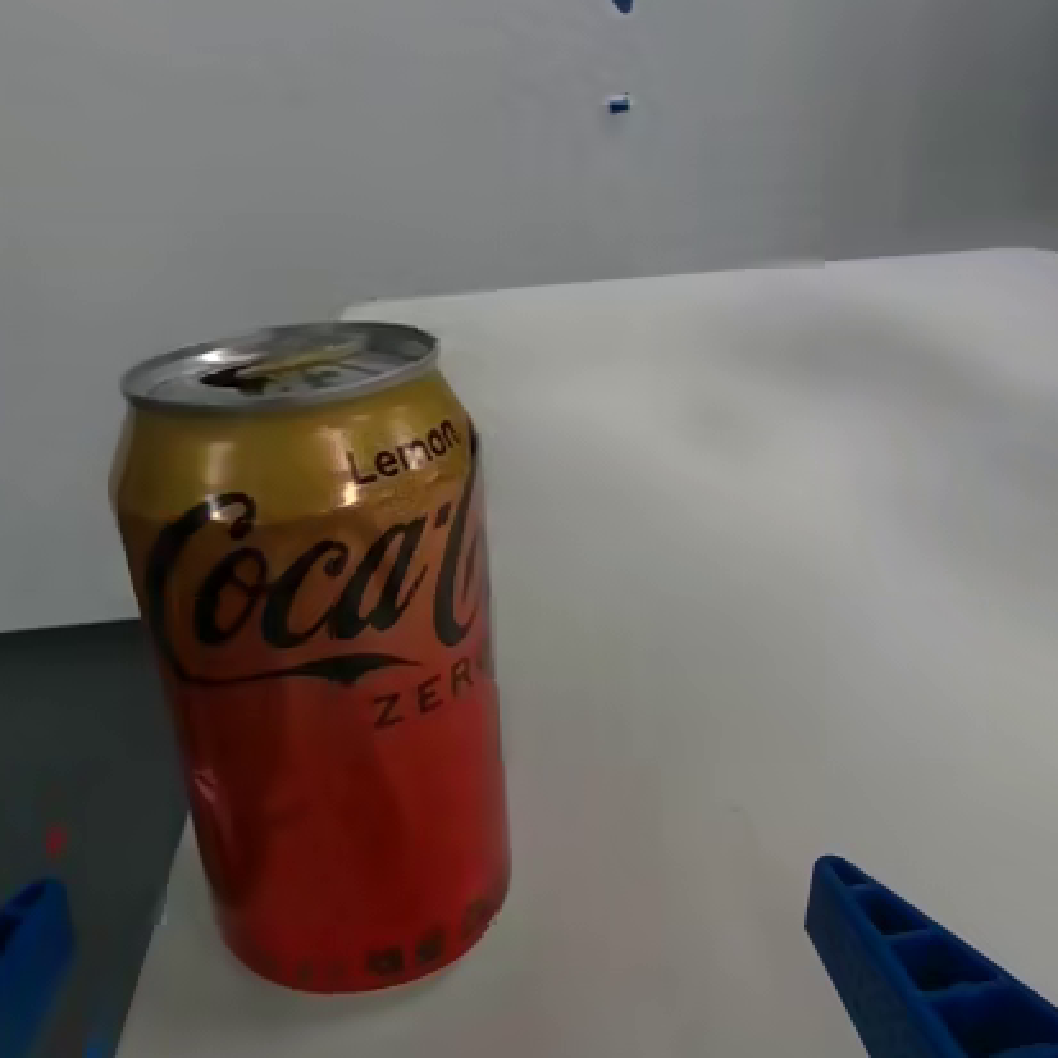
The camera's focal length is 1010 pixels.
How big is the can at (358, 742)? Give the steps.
Actual size ~ 12.7 cm
Endpoints: (264, 332), (412, 976)
Size in the image = sqrt((412 - 264)**2 + (976 - 332)**2) = 661 px
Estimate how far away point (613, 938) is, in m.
0.208
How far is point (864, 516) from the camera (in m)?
0.399
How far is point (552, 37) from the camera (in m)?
1.515
